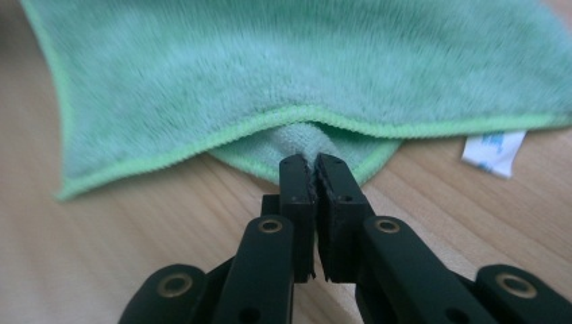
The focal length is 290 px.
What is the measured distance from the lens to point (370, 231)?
6.9 cm

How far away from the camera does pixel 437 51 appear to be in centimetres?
12.6

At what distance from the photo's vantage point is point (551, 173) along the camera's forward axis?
121 millimetres

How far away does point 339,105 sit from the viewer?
0.116 meters

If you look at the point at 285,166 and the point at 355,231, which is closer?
the point at 355,231

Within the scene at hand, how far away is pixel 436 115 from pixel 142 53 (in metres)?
0.132

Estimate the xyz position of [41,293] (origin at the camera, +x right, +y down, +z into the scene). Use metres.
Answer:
(-0.094, 0.051, 0.112)

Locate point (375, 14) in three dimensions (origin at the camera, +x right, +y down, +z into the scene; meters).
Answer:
(0.039, -0.064, 0.126)

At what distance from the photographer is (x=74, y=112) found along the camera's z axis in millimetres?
128

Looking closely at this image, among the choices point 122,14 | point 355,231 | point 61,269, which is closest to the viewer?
point 355,231

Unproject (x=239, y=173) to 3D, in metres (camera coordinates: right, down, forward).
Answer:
(-0.018, 0.005, 0.116)

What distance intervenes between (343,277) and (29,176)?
0.152m

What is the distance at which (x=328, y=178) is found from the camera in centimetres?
8.6

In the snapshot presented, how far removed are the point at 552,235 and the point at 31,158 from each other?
9.04 inches

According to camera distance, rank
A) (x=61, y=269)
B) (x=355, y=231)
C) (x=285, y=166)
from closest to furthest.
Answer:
(x=355, y=231) → (x=285, y=166) → (x=61, y=269)

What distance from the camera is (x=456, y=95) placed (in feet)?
0.391

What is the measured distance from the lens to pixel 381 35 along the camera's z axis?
12.9 cm

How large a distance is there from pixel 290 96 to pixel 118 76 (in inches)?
3.24

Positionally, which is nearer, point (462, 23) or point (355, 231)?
point (355, 231)

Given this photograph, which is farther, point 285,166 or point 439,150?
point 439,150

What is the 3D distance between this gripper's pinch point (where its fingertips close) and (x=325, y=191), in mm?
31

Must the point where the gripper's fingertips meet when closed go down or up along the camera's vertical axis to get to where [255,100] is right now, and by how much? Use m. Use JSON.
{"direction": "up", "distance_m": 0.030}

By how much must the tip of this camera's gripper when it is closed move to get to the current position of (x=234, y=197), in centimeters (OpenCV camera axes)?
(-3.1, 0.9, 1.2)

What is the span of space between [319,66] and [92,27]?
112 millimetres

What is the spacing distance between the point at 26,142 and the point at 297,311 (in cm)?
15.7

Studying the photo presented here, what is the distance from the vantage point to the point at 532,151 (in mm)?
127

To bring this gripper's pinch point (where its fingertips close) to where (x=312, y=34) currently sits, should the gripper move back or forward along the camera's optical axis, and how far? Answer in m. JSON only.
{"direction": "forward", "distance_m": 0.022}
